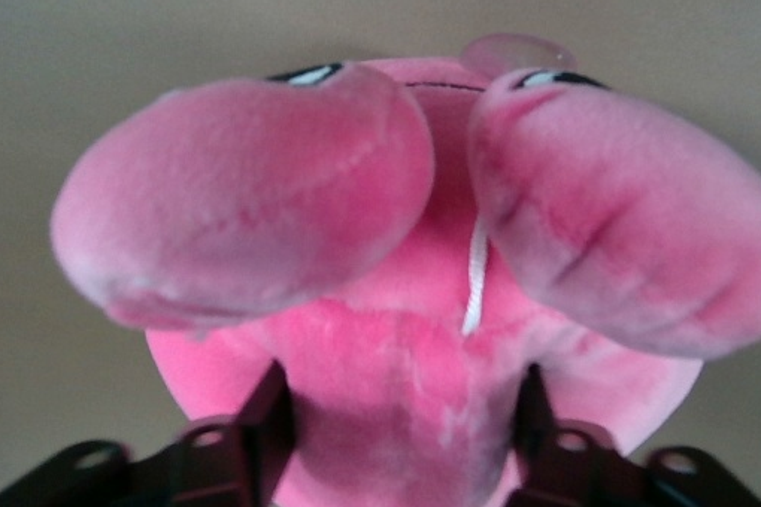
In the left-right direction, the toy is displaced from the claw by 1.2 cm right.
